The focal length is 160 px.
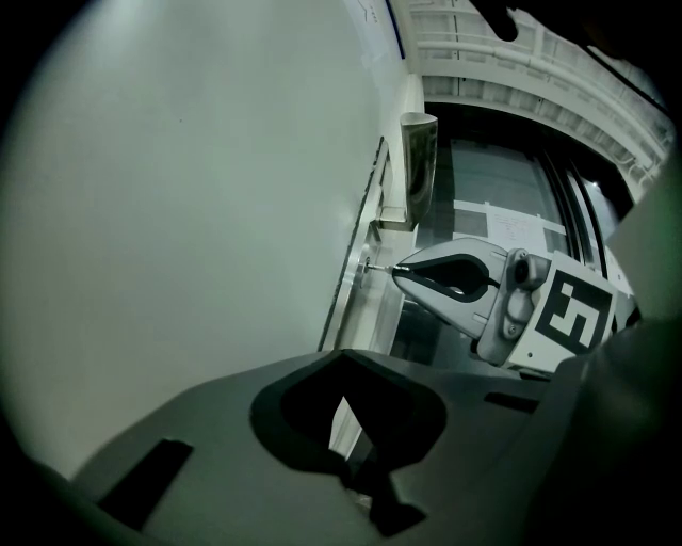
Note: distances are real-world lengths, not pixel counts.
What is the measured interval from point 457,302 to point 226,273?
170mm

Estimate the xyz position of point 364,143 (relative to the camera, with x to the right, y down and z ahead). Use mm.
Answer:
(28, -148, 153)

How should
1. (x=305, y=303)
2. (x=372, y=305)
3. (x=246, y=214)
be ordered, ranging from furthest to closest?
1. (x=372, y=305)
2. (x=305, y=303)
3. (x=246, y=214)

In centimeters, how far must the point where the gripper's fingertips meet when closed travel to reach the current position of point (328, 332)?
4.6

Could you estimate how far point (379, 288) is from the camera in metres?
0.23

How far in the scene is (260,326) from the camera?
0.08 metres

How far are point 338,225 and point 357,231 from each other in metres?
0.04

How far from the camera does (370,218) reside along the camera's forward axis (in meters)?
0.17

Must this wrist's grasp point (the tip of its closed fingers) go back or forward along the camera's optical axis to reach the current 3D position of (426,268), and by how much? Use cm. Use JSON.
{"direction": "forward", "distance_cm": 3.9}

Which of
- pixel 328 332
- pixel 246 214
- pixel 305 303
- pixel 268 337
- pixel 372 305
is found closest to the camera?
pixel 246 214

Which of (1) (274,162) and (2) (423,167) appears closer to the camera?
(1) (274,162)

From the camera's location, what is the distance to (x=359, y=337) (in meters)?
0.21

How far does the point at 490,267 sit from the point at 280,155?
195 mm

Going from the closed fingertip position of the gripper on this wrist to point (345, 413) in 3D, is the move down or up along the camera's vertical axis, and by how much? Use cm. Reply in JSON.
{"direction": "down", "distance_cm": 15.2}

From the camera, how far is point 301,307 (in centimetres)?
11.4

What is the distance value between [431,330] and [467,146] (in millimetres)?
1093

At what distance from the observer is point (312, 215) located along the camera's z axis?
10.5 cm

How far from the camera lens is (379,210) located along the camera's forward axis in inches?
7.21

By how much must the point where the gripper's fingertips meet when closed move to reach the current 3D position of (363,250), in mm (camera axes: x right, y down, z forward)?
(17, -78, 63)

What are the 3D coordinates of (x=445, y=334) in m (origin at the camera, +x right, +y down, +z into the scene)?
(0.383, 0.224, 0.502)

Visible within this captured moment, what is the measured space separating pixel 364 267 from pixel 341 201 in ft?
0.26

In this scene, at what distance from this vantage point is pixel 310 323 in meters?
0.13

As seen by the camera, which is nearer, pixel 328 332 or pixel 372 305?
pixel 328 332

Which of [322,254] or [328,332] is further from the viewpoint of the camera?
[328,332]

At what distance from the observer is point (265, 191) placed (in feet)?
0.23

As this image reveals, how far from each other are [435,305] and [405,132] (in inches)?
5.48

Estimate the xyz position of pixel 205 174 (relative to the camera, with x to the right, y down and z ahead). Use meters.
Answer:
(-0.049, -0.036, 0.043)
